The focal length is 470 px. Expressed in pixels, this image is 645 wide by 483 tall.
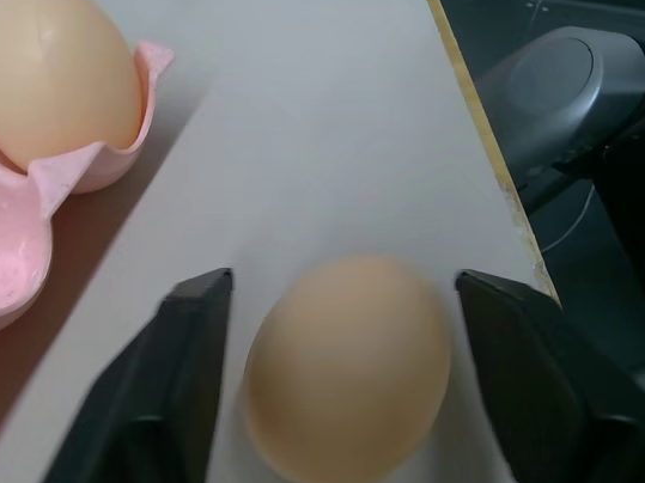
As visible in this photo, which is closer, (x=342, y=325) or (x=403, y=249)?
(x=342, y=325)

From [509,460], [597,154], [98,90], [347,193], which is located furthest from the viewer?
[597,154]

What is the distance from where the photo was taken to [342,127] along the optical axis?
0.139m

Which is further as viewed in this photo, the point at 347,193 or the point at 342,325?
the point at 347,193

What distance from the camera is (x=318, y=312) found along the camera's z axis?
9.0 centimetres

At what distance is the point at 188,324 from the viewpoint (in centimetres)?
7.7

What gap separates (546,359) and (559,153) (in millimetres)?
269

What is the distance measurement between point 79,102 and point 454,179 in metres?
0.094

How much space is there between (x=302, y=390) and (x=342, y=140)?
0.079 meters

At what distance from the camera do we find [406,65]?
0.502 feet

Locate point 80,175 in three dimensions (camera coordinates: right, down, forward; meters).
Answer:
(-0.053, -0.015, 0.102)

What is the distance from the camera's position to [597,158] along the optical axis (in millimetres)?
301

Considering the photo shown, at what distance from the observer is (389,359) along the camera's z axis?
85mm

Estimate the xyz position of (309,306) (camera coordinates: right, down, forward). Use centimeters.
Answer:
(-0.3, 1.3, 9.3)

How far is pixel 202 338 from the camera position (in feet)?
0.253

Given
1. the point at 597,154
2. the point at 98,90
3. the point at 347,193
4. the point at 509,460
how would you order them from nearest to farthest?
1. the point at 509,460
2. the point at 98,90
3. the point at 347,193
4. the point at 597,154

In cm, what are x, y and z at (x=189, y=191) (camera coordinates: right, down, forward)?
(-3.6, -1.3, 12.6)

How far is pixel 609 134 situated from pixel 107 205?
0.949ft

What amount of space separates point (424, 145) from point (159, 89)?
81 mm

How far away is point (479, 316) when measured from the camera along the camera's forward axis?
0.314ft

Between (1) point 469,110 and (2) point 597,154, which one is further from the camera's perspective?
(2) point 597,154

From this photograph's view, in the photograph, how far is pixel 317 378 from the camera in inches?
3.17
